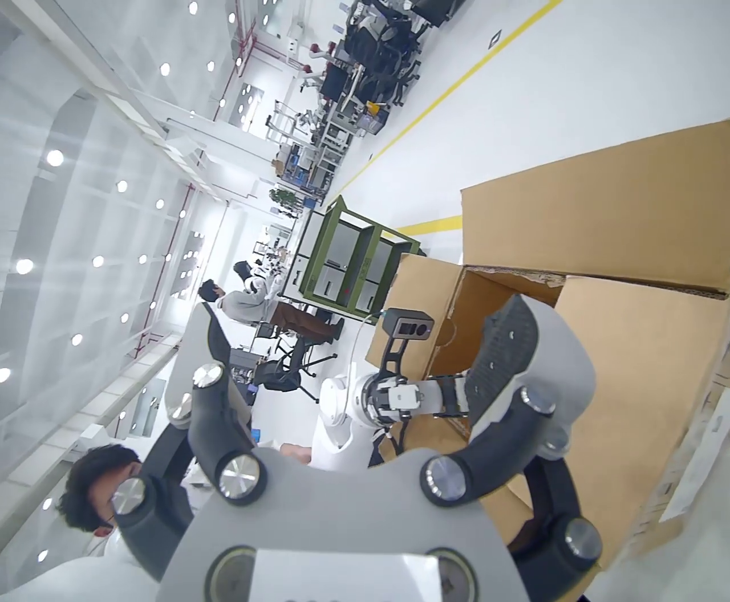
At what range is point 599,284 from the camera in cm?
24.2

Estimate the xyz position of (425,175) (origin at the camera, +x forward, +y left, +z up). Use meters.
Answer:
(2.495, -0.677, 1.064)

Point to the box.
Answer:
[628, 284]

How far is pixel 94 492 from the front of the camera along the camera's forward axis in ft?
2.086

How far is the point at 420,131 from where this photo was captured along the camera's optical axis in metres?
2.953

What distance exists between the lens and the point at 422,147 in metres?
2.769

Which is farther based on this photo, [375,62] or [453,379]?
[375,62]

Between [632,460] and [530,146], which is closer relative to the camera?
[632,460]

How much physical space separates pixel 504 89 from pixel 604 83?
0.830m

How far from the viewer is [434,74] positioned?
308.6cm

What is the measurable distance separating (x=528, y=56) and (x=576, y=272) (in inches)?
85.33

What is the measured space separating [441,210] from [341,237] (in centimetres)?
78.9

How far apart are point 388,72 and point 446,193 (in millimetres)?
3060

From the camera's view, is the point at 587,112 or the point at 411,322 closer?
the point at 411,322

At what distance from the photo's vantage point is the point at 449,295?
1.501 ft

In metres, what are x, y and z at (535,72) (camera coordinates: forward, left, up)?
(1.482, -1.098, 1.297)

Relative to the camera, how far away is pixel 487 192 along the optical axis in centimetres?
37.4

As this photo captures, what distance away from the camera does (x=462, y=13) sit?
275.8 cm
